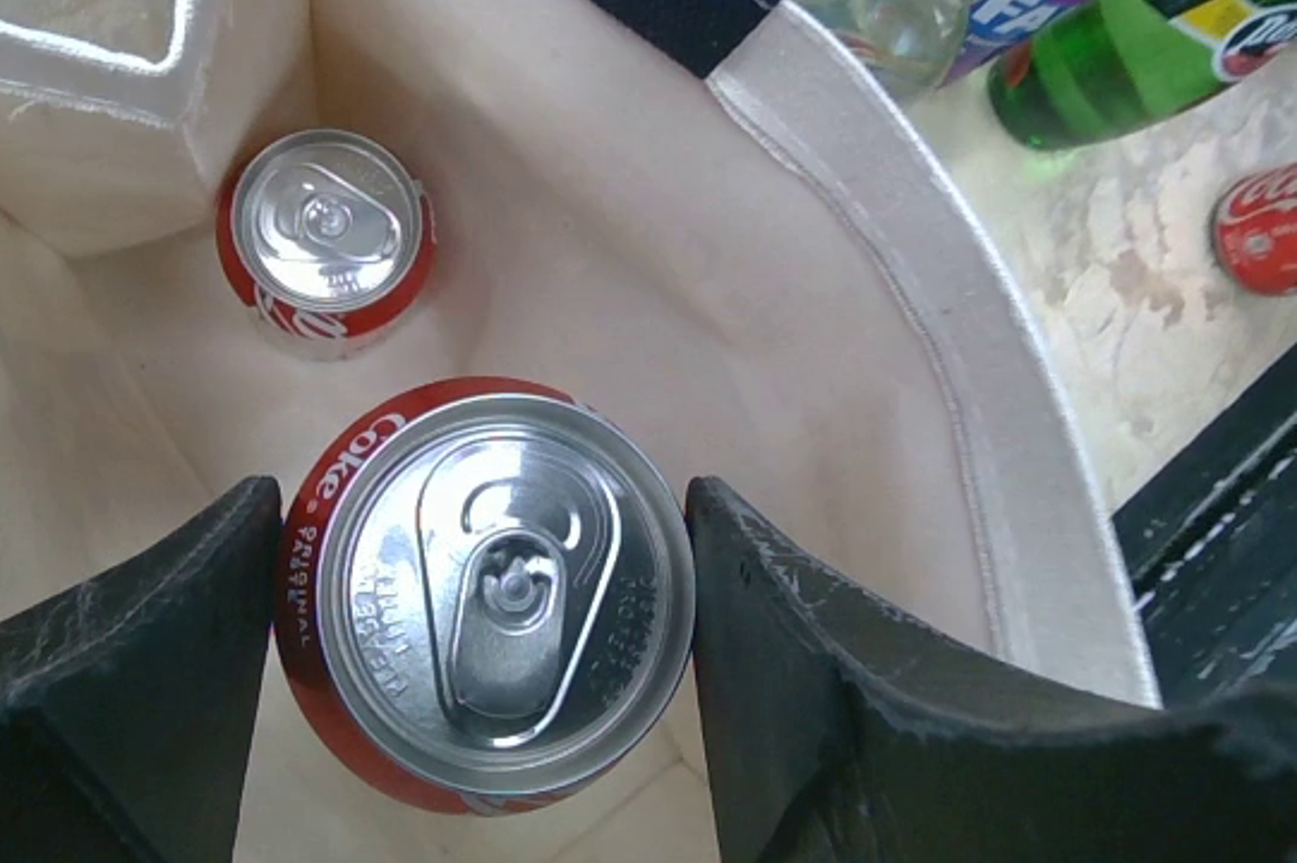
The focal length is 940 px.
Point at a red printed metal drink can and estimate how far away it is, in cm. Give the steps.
Position in the image: (1257, 214)
Edges: (1253, 176), (1253, 291)
Apparent size = 291 − 176 = 115 px
Real size ≈ 5.8 cm
Distance = focal length × real size ÷ apparent size = 940 × 5.8 ÷ 115 = 47.4 cm
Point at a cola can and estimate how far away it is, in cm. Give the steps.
Position in the image: (485, 574)
Edges: (484, 377), (484, 813)
Apparent size = 813 − 377 = 436 px
Real size ≈ 6.0 cm
Distance = focal length × real size ÷ apparent size = 940 × 6.0 ÷ 436 = 12.9 cm
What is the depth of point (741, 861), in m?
0.108
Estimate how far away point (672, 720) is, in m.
0.390
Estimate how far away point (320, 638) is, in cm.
12.3
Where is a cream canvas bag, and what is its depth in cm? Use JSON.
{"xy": [734, 257], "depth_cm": 21.4}
